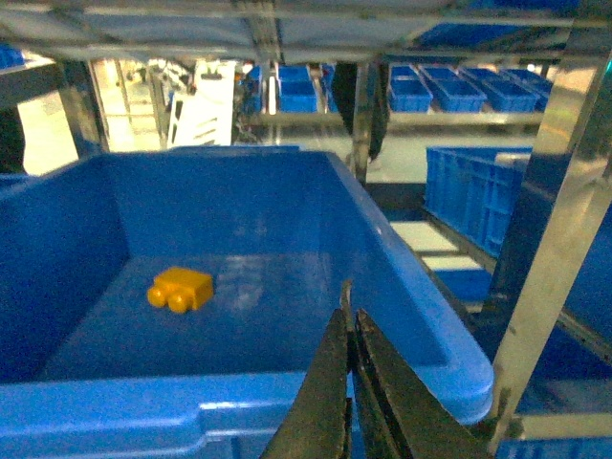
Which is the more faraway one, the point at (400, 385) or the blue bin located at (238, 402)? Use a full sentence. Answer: Of the point at (400, 385) and the blue bin located at (238, 402), the more remote from the camera is the blue bin located at (238, 402).
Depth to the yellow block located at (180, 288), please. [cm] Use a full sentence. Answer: The range from the camera to the yellow block located at (180, 288) is 48.6 centimetres.
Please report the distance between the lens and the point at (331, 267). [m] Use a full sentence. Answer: The distance from the camera to the point at (331, 267) is 0.495 metres.
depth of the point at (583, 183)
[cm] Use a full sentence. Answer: The point at (583, 183) appears at a camera distance of 23.2 centimetres.
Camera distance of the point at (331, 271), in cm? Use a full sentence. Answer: From where the picture was taken, the point at (331, 271) is about 49.6 centimetres away.
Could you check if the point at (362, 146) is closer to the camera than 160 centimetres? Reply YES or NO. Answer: YES
